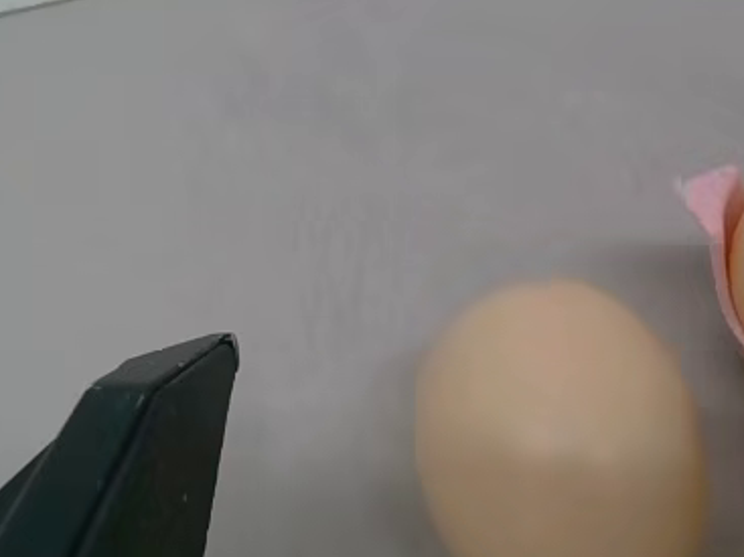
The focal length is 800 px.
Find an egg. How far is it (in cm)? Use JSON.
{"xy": [560, 454], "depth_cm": 9.3}
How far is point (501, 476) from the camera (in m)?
0.094
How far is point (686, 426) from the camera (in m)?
0.100
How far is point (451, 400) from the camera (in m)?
0.100
